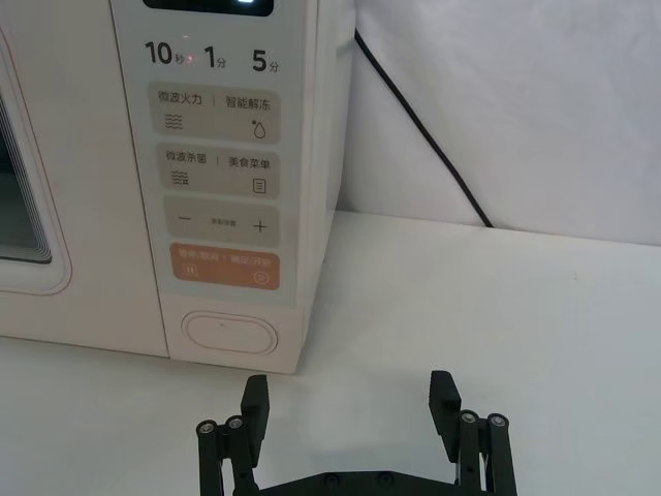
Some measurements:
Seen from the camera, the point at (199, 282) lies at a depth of 22.2 cm.
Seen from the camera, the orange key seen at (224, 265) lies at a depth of 21.5 cm.
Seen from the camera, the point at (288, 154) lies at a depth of 18.2 cm.
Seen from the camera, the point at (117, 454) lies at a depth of 21.5 cm.
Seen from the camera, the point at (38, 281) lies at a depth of 23.6 cm.
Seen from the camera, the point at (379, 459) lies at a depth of 22.6 cm.
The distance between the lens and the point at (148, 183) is 19.6 cm.
